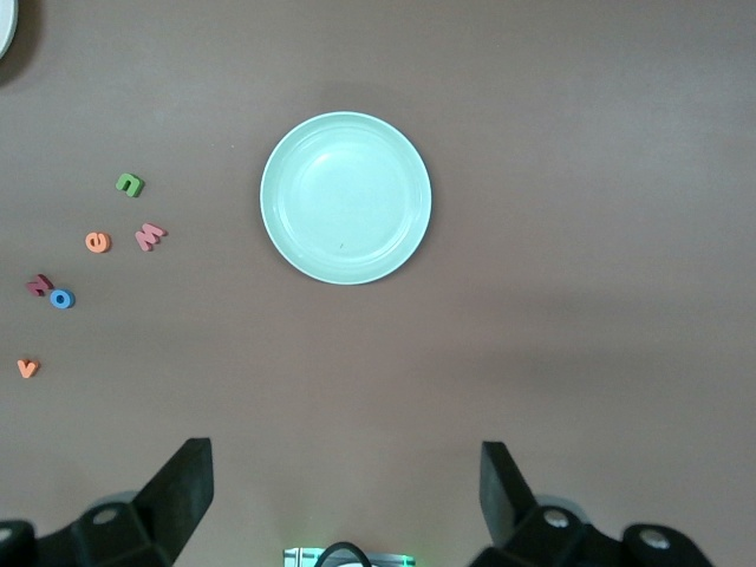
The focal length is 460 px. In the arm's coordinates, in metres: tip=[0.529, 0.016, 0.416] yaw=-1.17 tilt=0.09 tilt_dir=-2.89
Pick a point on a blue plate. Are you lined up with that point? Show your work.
Blue plate: pixel (345, 189)
Where the gripper would land: (373, 265)
Offset right in the picture ≈ -0.033 m
Offset up in the picture ≈ 0.091 m
Picture right, in the arm's axes = (cos(yaw), sin(yaw)) = (cos(-1.17), sin(-1.17)) = (0.390, -0.921)
Picture up, in the arm's axes = (-sin(yaw), cos(yaw)) = (0.921, 0.390)
Move = offset right × picture right + offset up × picture up = -0.033 × (0.390, -0.921) + 0.091 × (0.921, 0.390) = (0.071, 0.066) m
Target = tip + move = (0.529, 0.016) + (0.071, 0.066) = (0.600, 0.082) m
Distance to move = √(0.071² + 0.066²) = 0.097 m
Lined up (within 0.02 m)? 0.097 ≥ 0.02, so no
